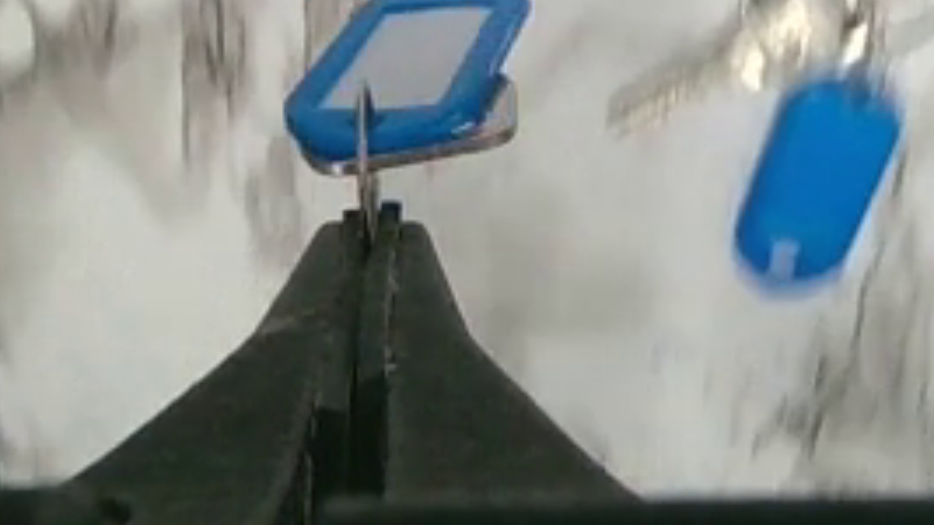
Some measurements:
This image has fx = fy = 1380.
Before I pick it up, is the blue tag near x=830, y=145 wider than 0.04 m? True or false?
False

